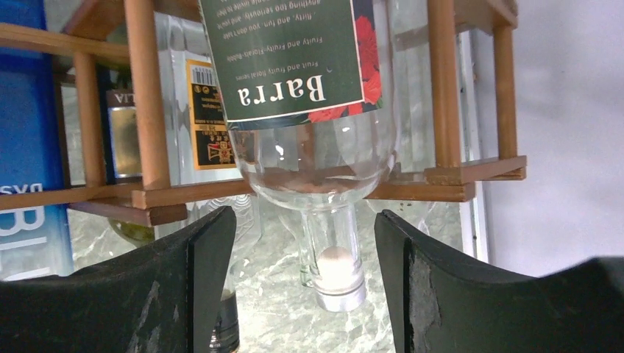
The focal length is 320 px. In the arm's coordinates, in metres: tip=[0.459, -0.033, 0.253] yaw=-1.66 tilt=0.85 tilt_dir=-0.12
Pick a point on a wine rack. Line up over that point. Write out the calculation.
Wine rack: at (143, 95)
Where the gripper would land: (306, 185)
Gap right in the image ≈ -0.080 m
Gap up in the image ≈ 0.058 m
Image right, in the arm's axes = (cos(yaw), sin(yaw)) = (cos(-1.66), sin(-1.66)) = (-0.089, -0.996)
Image up, in the arm's axes = (-sin(yaw), cos(yaw)) = (0.996, -0.089)
Move = gap right · image right + gap up · image up = -0.080 · (-0.089, -0.996) + 0.058 · (0.996, -0.089) = (0.065, 0.075) m
Target = tip + move = (0.459, -0.033) + (0.065, 0.075) = (0.524, 0.042) m
Length of the move = √(0.065² + 0.075²) = 0.099 m
Lined up already (within 0.02 m)? 0.099 ≥ 0.02, so no
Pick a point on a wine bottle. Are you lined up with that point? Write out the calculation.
Wine bottle: at (316, 157)
Where the gripper would land: (306, 185)
Gap right in the image ≈ 0.005 m
Gap up in the image ≈ 0.027 m
Image right, in the arm's axes = (cos(yaw), sin(yaw)) = (cos(-1.66), sin(-1.66)) = (-0.089, -0.996)
Image up, in the arm's axes = (-sin(yaw), cos(yaw)) = (0.996, -0.089)
Move = gap right · image right + gap up · image up = 0.005 · (-0.089, -0.996) + 0.027 · (0.996, -0.089) = (0.026, -0.007) m
Target = tip + move = (0.459, -0.033) + (0.026, -0.007) = (0.485, -0.040) m
Length of the move = √(0.026² + (-0.007)²) = 0.027 m
Lined up (within 0.02 m)? 0.027 ≥ 0.02, so no
